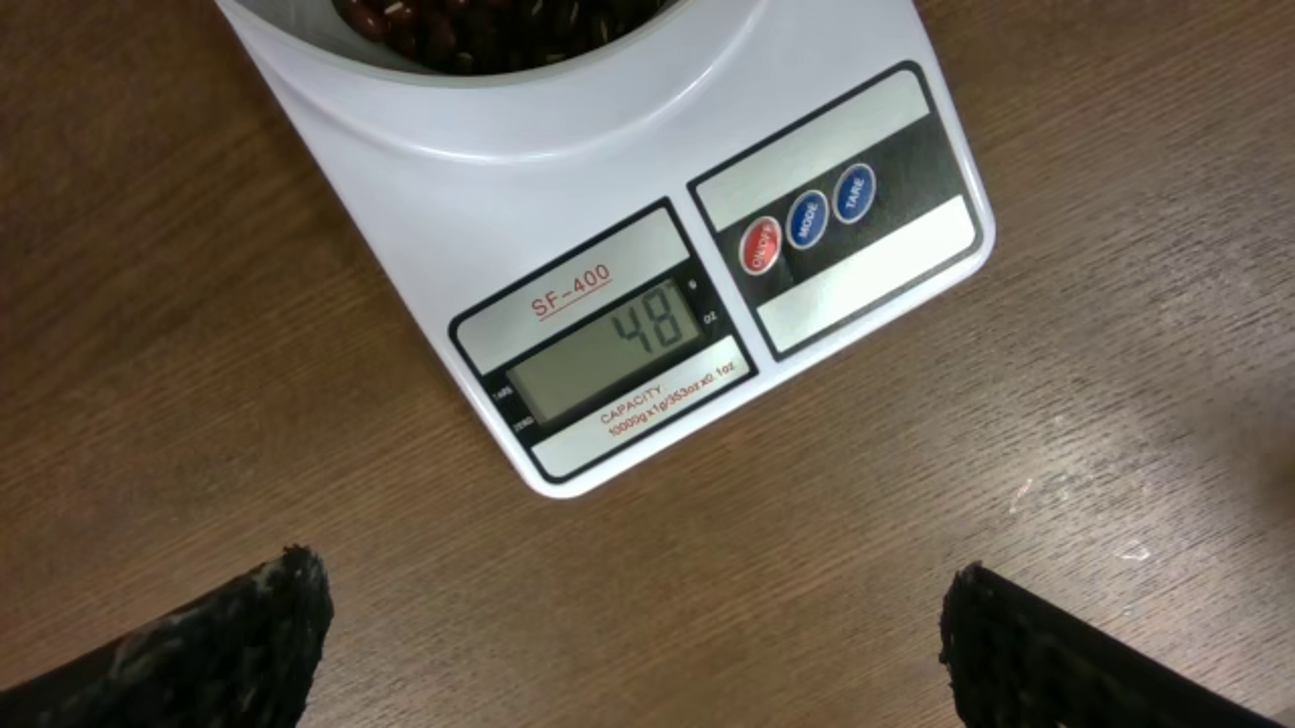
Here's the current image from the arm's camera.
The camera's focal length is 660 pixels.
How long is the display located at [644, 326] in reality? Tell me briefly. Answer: around 0.052 m
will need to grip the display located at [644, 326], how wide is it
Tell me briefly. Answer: Maybe 0.017 m.
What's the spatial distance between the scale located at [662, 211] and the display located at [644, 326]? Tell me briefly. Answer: Approximately 0.031 m.
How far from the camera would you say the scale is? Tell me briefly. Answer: 0.172 m from the camera.
